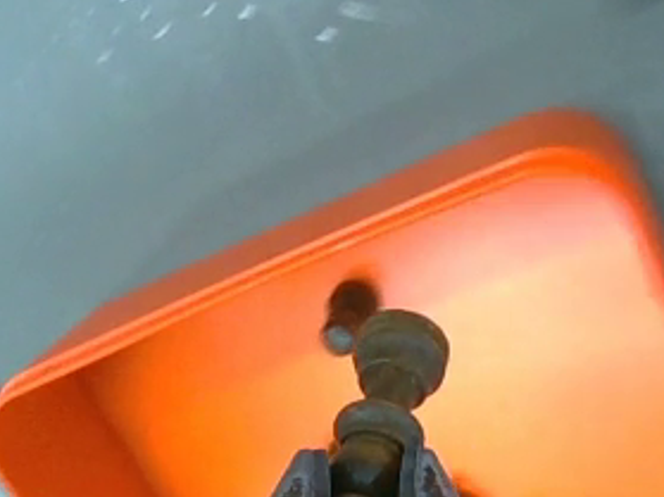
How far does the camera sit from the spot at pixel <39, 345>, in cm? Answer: That's 31 centimetres.
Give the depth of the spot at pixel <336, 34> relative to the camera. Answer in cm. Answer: That's 26 centimetres.
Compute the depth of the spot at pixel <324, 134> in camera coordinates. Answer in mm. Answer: 267 millimetres or so.
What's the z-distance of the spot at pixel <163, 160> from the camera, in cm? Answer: I'd estimate 28 centimetres.
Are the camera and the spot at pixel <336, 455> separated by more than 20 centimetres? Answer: No.
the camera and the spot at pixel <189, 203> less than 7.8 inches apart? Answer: No.
